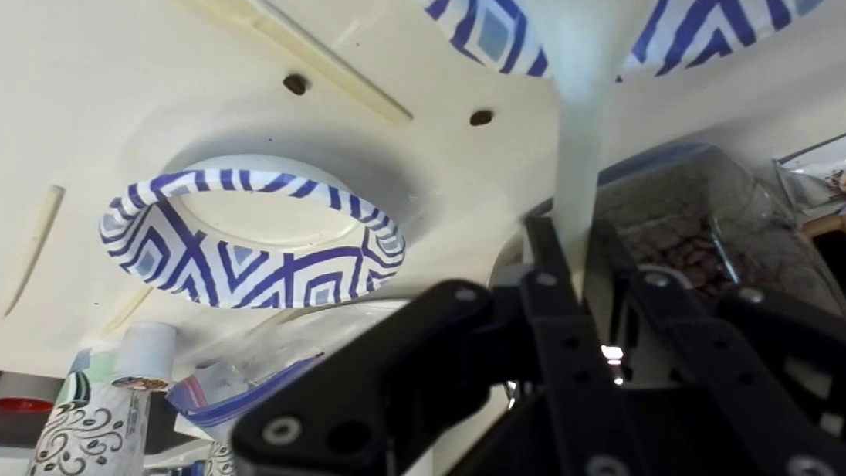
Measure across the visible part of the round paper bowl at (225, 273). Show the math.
Physical span ≈ 14.6 cm
Opposite edges: (101, 238), (402, 238)
Span in pixels = 402 - 101 = 301 px
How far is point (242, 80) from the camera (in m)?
0.24
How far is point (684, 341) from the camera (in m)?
0.10
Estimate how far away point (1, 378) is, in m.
0.88
